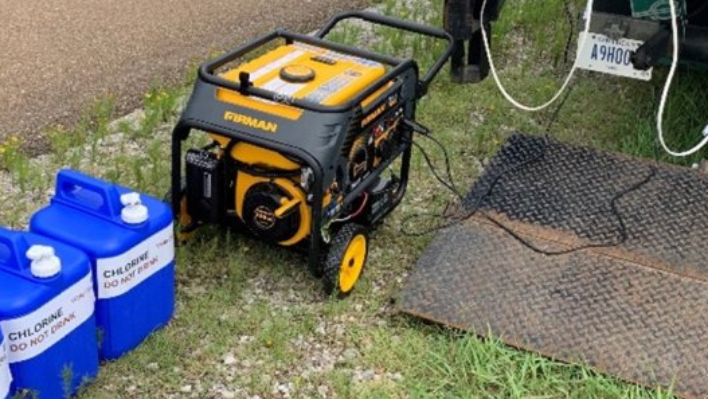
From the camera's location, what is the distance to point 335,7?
7.27m

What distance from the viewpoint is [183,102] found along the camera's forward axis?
206 inches

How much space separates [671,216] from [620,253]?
0.31 metres

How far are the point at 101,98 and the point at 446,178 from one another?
2080 mm

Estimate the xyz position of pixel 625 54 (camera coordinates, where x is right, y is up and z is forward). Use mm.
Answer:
(1141, 609, 4114)

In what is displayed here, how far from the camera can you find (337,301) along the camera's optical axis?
3.56m

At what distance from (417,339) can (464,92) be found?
2.20m

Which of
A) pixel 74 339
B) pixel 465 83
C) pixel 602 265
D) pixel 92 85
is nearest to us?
pixel 74 339

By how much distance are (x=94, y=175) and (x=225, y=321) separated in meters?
1.32

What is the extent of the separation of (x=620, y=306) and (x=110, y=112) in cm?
293

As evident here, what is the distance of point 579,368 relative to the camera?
3158 millimetres

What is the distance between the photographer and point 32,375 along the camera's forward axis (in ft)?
9.36

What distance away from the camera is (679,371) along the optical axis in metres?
3.08

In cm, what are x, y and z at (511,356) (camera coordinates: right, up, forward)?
(51, -50, 322)

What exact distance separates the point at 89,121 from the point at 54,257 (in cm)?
242

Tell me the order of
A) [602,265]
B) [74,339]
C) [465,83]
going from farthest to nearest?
[465,83] > [602,265] > [74,339]

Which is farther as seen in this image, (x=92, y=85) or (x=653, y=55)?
(x=92, y=85)

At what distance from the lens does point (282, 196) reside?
11.1 feet

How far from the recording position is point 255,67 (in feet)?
11.7

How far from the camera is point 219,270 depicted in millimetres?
3721

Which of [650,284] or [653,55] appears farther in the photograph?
[653,55]

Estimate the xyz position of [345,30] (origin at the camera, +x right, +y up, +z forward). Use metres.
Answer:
(-0.05, 1.08, 6.36)

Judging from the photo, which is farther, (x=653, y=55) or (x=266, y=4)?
(x=266, y=4)
